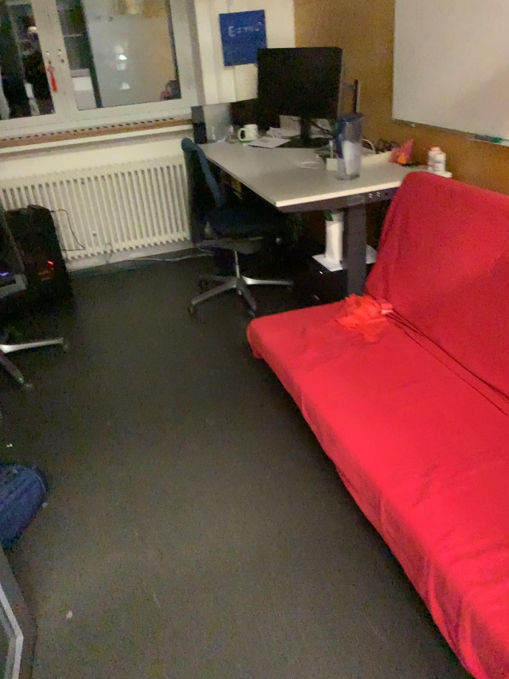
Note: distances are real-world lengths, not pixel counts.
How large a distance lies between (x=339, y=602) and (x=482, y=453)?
1.90 feet

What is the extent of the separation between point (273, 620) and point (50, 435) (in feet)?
4.29

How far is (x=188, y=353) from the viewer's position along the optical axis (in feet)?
9.71

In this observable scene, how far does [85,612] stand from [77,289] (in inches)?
102

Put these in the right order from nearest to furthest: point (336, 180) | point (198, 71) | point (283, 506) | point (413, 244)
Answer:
point (283, 506), point (413, 244), point (336, 180), point (198, 71)

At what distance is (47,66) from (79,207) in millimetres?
904

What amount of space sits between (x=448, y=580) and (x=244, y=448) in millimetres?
1127

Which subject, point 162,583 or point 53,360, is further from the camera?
point 53,360

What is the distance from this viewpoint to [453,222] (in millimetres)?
2039

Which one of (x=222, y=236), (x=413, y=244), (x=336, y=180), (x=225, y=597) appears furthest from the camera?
(x=222, y=236)

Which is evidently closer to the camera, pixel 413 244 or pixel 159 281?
pixel 413 244

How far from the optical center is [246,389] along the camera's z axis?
103 inches

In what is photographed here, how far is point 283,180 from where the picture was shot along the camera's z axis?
257cm

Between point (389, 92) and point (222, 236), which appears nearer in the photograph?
point (389, 92)

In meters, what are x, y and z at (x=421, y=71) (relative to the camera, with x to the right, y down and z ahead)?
(0.75, -1.16, 2.52)

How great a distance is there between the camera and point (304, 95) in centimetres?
317

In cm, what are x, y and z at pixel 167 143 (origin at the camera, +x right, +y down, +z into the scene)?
(-62, -136, 406)

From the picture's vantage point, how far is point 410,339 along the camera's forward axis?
214cm

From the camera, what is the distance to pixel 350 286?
2617mm

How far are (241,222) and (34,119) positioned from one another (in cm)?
163

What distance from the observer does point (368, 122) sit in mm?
3074

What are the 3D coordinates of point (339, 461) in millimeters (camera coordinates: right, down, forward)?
(255, 384, 1675)

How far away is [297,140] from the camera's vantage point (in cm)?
335
